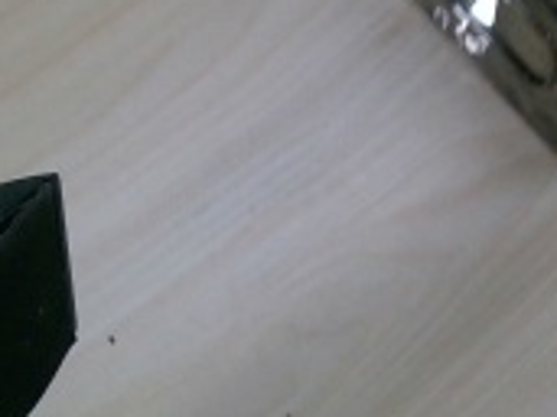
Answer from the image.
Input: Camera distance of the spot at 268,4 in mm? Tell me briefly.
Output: It's roughly 296 millimeters from the lens.
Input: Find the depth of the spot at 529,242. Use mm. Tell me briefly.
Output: I'd say 249 millimeters.
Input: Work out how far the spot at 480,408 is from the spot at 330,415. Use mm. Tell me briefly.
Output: Straight line: 51 millimeters.
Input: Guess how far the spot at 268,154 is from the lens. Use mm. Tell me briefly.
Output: Approximately 278 millimeters.
